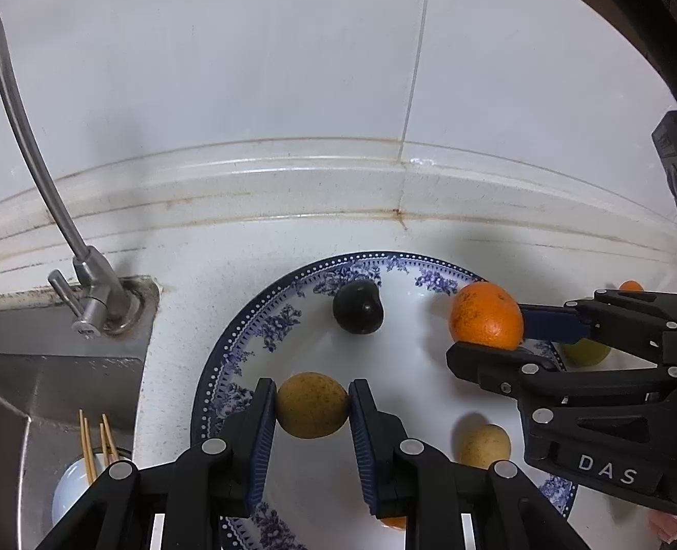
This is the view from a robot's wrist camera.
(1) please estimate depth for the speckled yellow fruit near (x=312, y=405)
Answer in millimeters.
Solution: The image puts the speckled yellow fruit near (x=312, y=405) at a depth of 97mm.
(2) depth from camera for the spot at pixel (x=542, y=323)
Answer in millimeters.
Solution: In this image, the depth of the spot at pixel (x=542, y=323) is roughly 148mm.
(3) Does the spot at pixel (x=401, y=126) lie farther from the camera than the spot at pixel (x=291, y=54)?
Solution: Yes
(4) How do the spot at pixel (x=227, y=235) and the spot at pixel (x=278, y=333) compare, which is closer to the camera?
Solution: Of the spot at pixel (x=227, y=235) and the spot at pixel (x=278, y=333), the shallower in depth is the spot at pixel (x=278, y=333).
